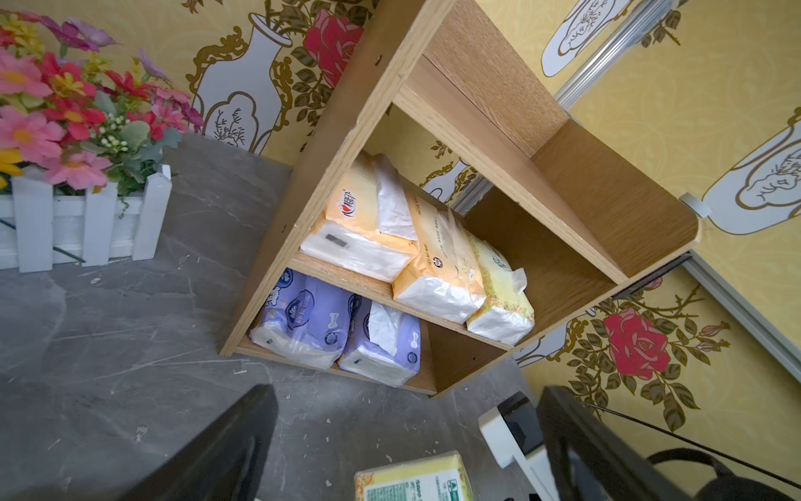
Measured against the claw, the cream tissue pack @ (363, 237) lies left.
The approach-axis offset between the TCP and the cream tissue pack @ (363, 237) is 148 millimetres.
